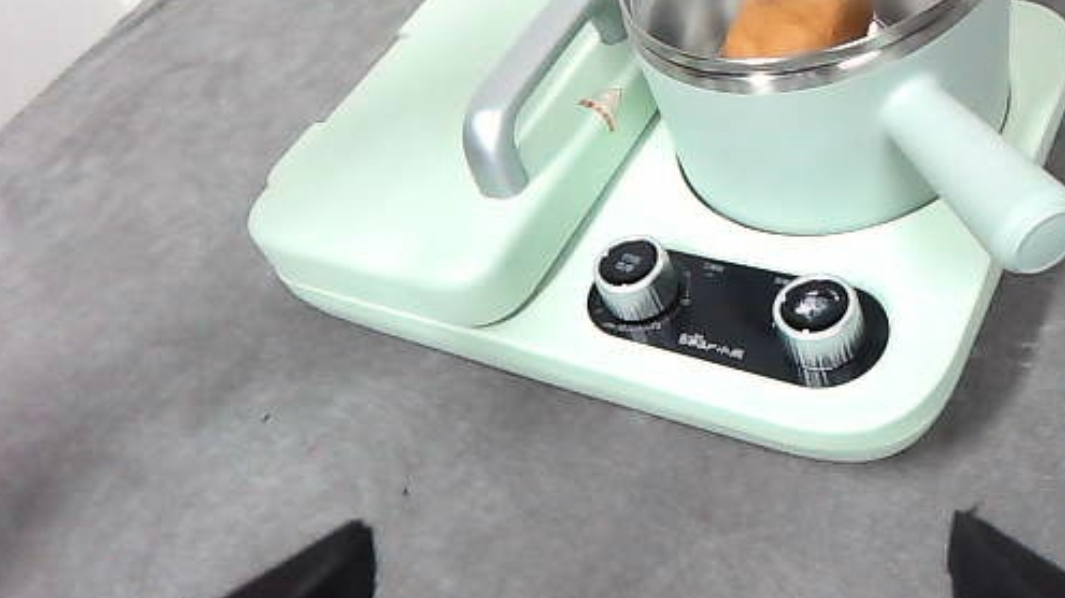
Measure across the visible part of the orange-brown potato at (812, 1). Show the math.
Real size ≈ 5.1 cm
Endpoints: (745, 1), (872, 1)
Size in pixels = 872 - 745 = 127 px
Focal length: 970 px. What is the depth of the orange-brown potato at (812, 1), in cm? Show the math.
Distance = focal length · real size / size in pixels = 970 · 5.1 / 127 = 39.0 cm
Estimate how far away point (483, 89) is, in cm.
42.9
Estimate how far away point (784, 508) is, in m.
0.400
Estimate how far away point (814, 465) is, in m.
0.408
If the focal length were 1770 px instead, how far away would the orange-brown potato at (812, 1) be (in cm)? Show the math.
Distance = focal length · real size / size in pixels = 1770 · 5.1 / 127 = 71.1 cm
